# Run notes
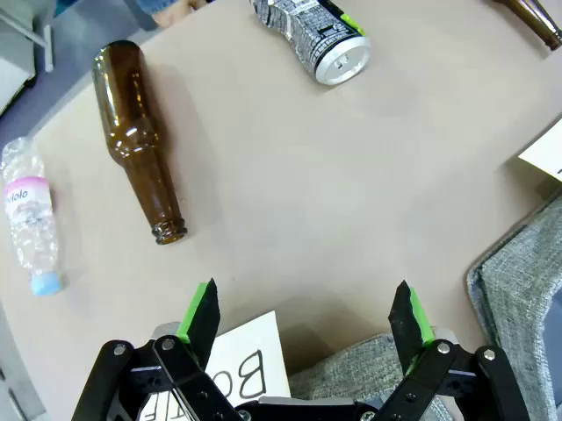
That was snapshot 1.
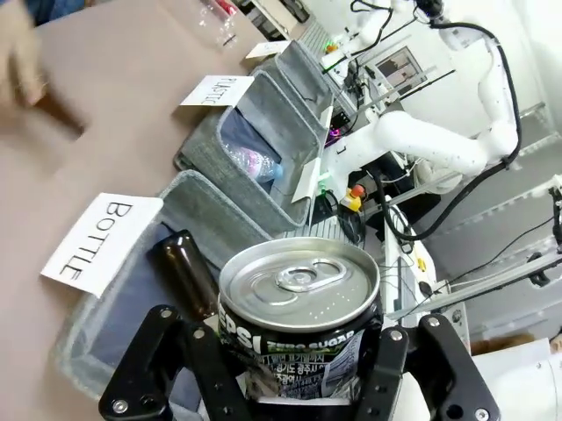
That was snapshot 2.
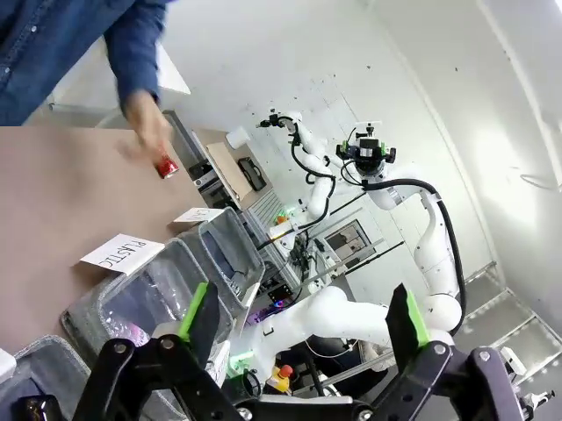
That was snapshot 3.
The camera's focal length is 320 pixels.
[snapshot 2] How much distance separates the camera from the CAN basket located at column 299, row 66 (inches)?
36.1 inches from the camera.
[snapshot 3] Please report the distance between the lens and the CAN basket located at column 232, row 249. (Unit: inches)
Roughly 37.6 inches from the viewpoint.
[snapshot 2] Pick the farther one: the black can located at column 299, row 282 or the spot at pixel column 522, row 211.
My answer is the spot at pixel column 522, row 211.
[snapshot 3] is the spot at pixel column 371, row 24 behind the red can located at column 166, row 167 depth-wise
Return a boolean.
True
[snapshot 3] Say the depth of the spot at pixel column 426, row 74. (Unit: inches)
Depth: 105.8 inches.
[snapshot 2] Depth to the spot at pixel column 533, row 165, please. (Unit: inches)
Approximately 100.6 inches.
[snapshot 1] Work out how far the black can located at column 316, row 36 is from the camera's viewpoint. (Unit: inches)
Estimated at 8.1 inches.
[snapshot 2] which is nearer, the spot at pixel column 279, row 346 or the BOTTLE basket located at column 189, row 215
The spot at pixel column 279, row 346 is nearer the lens.
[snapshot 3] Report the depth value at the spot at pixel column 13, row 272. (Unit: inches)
I'd say 12.8 inches.
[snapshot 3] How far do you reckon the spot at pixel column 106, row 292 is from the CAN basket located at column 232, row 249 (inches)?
~23.4 inches
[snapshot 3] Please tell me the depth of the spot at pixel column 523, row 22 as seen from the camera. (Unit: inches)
About 44.0 inches from the camera.
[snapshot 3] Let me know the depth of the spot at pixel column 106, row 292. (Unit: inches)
I'd estimate 14.5 inches.
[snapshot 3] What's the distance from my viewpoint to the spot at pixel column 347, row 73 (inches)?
That's 119.7 inches.
